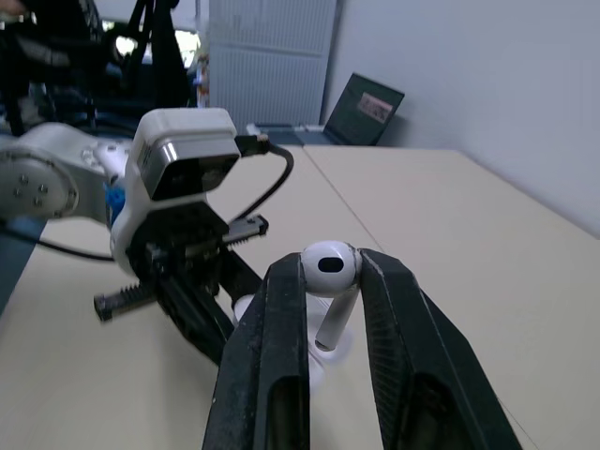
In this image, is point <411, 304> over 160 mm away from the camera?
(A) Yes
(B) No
(B) No
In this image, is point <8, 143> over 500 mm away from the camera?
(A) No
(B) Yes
(A) No
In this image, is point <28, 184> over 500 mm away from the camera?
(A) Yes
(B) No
(B) No
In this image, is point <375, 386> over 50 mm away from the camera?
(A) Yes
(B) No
(A) Yes
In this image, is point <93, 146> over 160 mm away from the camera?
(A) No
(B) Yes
(B) Yes
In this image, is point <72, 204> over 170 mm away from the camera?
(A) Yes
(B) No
(A) Yes
